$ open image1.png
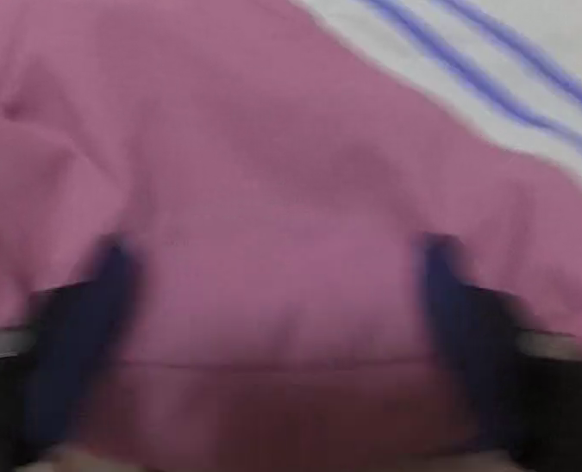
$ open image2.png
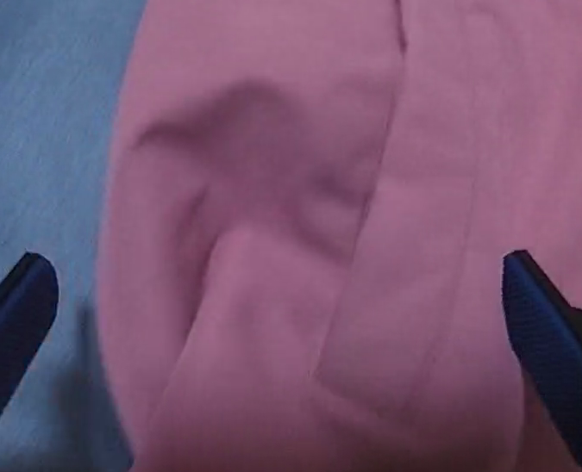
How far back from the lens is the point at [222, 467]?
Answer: 105 mm
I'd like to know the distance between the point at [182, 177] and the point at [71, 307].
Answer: 47 mm
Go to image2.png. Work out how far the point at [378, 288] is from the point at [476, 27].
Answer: 80 mm
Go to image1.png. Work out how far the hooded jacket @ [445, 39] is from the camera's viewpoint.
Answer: 175 mm
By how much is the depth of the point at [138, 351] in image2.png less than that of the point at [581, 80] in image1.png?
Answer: 56 mm
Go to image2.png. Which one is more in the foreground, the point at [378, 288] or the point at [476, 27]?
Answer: the point at [378, 288]
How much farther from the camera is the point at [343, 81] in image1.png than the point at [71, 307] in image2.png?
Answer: 24 mm
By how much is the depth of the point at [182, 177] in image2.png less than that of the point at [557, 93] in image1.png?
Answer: 50 mm
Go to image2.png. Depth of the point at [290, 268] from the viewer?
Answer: 122 mm
